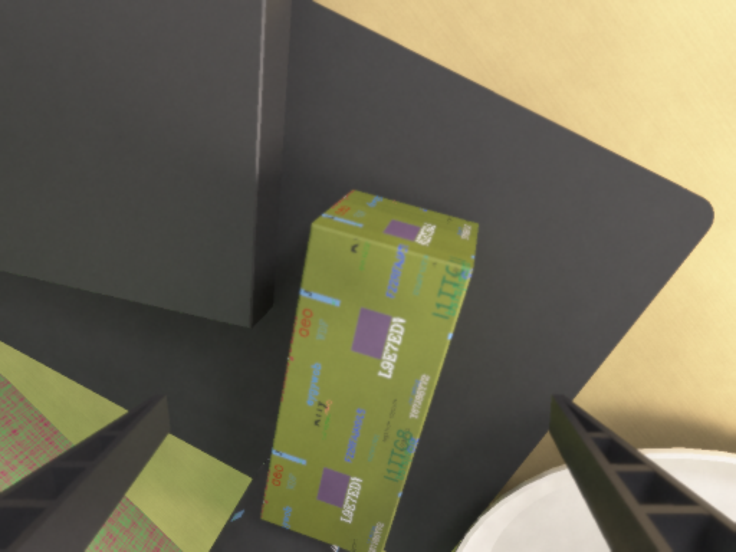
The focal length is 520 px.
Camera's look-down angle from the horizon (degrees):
65
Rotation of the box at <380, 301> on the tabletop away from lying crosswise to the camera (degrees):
78
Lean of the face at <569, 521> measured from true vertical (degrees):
90
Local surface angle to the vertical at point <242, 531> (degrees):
0
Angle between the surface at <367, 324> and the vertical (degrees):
90
